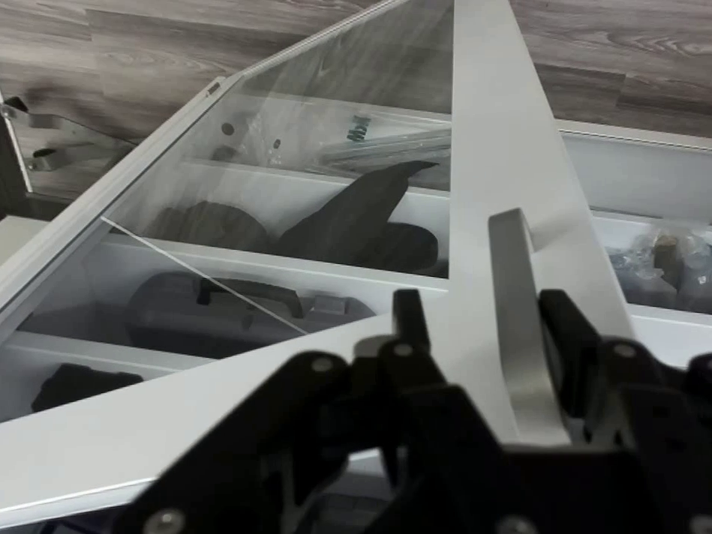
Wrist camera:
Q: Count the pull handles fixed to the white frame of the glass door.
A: one
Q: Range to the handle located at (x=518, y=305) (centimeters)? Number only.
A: 16.2
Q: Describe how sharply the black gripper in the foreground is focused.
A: The black gripper is out of focus and looks blurry.
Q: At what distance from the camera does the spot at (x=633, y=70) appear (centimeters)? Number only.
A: 119.3
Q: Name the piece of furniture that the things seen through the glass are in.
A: a white cabinet
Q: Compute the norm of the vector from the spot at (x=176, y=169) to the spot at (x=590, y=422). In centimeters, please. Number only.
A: 93.7
